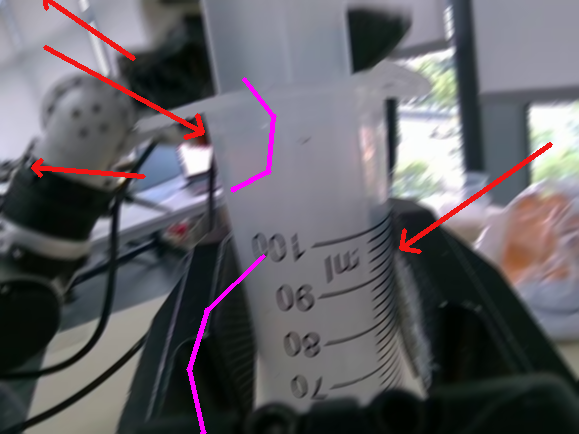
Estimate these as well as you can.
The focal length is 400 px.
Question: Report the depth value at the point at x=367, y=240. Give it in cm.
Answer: 7.6

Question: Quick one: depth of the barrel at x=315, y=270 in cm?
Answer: 7.4

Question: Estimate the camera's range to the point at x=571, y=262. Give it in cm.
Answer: 39.9

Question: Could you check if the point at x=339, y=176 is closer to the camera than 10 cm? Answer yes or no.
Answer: yes

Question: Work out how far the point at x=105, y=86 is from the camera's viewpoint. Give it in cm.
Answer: 22.4

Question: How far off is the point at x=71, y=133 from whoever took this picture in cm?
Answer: 22.3

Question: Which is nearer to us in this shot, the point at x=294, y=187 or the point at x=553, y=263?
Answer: point at x=294, y=187

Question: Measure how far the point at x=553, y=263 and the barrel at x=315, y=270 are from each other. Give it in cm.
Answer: 42.5

